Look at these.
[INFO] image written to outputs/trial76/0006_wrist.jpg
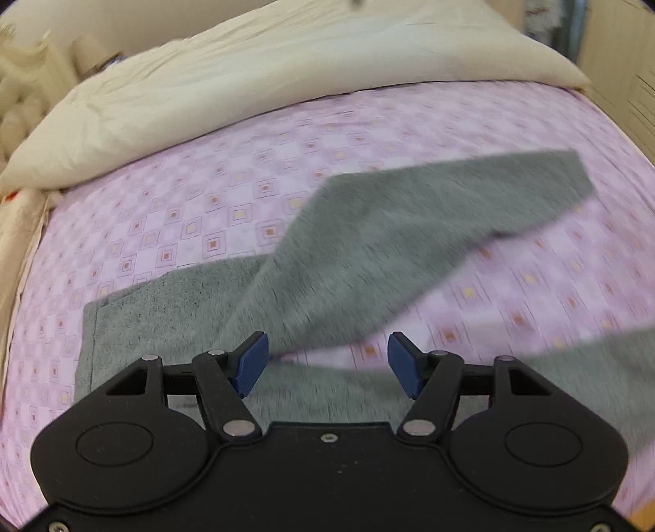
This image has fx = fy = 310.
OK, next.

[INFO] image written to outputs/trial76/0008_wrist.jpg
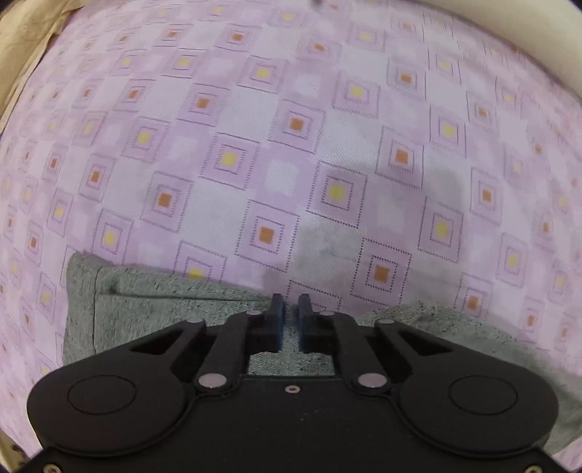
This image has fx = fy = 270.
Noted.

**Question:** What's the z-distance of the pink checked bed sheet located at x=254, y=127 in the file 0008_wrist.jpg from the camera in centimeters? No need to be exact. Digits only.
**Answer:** 21

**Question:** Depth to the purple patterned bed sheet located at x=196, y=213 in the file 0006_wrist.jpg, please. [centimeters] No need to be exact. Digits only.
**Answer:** 47

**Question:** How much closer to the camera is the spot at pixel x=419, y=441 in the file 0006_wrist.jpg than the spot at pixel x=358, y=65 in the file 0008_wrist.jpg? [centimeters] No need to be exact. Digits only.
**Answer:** 16

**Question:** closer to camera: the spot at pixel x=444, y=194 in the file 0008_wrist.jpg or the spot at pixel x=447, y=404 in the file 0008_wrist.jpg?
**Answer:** spot at pixel x=447, y=404 in the file 0008_wrist.jpg

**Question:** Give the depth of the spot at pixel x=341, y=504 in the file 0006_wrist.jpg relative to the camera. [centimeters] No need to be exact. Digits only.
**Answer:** 4

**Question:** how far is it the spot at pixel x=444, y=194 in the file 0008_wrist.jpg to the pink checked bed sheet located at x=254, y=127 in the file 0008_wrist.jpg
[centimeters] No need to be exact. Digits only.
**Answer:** 16

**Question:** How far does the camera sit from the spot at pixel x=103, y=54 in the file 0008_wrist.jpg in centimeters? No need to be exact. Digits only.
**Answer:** 23

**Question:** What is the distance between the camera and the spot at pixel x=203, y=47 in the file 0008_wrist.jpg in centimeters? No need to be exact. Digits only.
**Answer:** 22

